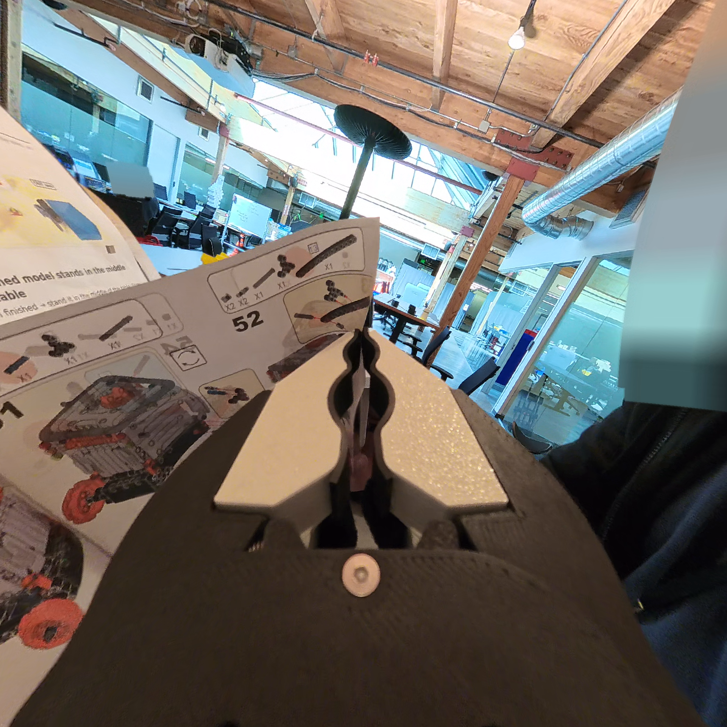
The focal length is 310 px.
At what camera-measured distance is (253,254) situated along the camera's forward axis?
0.403 feet

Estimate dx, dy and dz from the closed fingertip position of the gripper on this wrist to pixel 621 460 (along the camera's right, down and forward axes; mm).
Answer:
(298, 127, 201)

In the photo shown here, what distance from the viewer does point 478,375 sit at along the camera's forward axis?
2.552 metres

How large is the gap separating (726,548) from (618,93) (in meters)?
4.097

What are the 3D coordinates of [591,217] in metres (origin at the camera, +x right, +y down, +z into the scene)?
(3.196, -2.043, 4.280)

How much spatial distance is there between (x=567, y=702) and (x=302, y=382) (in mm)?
84

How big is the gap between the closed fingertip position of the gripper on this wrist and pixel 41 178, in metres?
0.229

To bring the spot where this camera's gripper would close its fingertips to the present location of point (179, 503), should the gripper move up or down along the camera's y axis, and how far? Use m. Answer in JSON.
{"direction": "down", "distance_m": 0.045}

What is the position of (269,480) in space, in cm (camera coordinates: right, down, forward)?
(-2.1, 2.6, 6.8)

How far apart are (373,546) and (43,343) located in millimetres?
383

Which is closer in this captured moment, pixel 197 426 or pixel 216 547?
pixel 216 547

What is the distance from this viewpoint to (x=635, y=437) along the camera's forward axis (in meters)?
0.343

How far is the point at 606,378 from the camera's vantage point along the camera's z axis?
11.517ft

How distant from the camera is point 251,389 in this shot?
0.482ft

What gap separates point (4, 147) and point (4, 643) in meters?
0.252

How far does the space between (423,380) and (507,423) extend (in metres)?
4.667

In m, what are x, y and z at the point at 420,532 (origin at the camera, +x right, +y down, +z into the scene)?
(0.013, 0.040, 0.071)

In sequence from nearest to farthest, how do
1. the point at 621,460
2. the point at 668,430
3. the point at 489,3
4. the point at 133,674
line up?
the point at 133,674 < the point at 668,430 < the point at 621,460 < the point at 489,3

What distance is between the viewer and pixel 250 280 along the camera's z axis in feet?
0.415

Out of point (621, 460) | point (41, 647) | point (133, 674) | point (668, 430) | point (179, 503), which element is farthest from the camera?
point (621, 460)

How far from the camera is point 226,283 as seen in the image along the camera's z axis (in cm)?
12.5

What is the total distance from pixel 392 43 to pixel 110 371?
4646 mm

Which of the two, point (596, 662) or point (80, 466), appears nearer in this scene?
point (596, 662)

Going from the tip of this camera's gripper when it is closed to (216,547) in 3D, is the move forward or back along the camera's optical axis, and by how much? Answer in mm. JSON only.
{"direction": "back", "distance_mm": 95}

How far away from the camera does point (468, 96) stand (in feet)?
9.273

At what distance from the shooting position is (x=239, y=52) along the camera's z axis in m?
3.476

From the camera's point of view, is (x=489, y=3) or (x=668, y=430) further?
(x=489, y=3)
